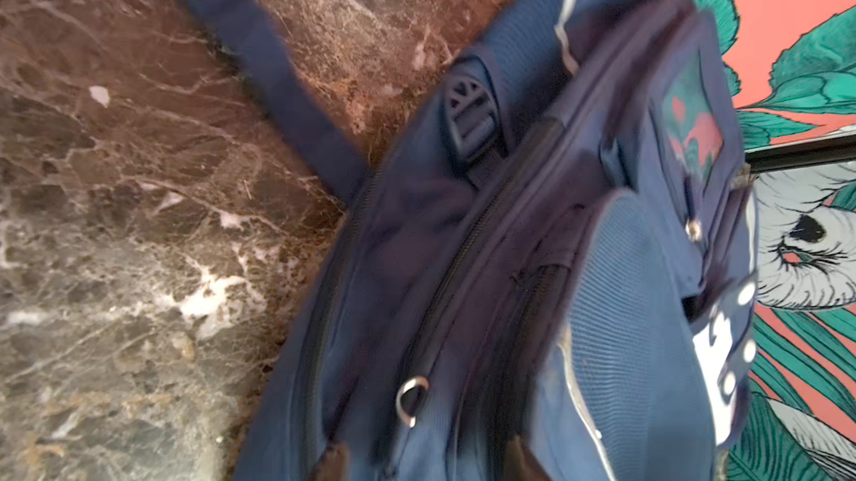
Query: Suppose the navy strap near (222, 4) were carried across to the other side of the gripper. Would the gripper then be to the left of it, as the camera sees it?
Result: Yes.
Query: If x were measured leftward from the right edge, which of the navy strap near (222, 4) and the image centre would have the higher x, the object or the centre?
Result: The object.
